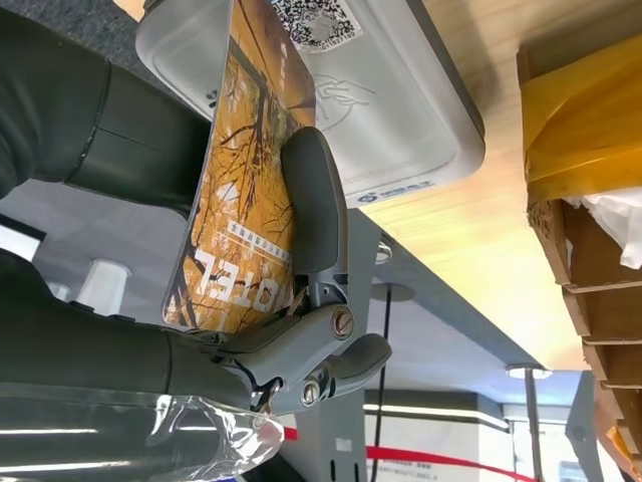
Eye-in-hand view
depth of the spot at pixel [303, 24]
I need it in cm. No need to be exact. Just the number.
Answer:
13
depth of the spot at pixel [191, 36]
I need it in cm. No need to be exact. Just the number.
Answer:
14
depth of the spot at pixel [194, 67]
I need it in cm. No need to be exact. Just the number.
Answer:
15
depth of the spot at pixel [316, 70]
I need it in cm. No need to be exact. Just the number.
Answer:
14
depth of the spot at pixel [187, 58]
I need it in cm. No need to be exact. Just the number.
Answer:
15
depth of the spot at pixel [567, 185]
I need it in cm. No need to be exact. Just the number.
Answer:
13
